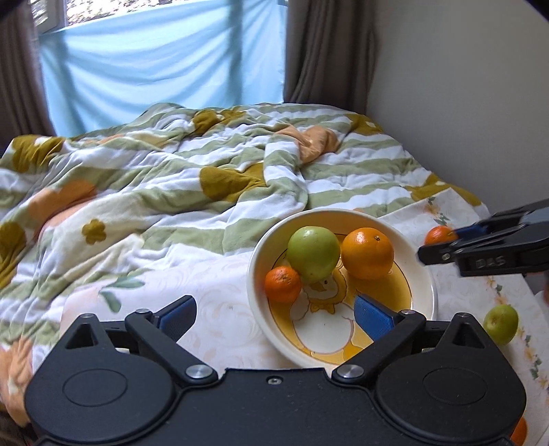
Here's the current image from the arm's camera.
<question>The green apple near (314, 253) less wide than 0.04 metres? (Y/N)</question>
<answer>N.</answer>
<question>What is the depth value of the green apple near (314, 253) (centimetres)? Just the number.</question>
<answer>23.6</answer>
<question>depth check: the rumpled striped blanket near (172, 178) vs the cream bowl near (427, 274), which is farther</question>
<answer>rumpled striped blanket</answer>
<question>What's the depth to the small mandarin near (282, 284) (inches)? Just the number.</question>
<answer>8.9</answer>
